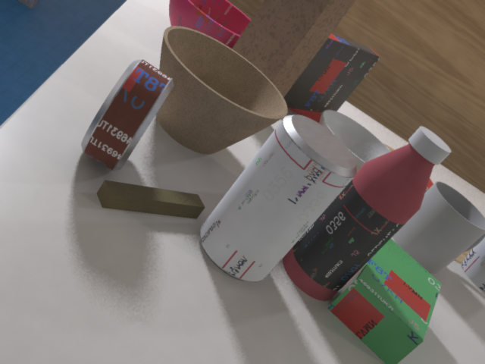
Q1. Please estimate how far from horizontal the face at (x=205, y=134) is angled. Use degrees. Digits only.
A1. 65

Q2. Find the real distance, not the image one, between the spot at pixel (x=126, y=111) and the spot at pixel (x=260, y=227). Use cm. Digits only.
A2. 13

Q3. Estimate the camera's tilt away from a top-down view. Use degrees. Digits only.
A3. 64

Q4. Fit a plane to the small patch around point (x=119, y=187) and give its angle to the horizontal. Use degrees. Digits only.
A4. 0

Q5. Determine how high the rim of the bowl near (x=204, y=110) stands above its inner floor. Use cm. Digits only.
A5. 7

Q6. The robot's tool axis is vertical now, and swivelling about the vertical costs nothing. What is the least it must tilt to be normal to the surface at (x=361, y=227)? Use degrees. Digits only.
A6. 90

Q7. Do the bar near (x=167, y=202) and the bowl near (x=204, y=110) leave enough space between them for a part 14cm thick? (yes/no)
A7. no

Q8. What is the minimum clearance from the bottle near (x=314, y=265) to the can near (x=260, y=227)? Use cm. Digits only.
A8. 2

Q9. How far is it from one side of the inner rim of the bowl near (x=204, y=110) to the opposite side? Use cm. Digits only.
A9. 13

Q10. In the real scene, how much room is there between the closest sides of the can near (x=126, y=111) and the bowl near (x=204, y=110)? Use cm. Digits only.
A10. 3

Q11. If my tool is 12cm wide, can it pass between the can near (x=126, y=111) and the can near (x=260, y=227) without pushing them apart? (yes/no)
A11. no

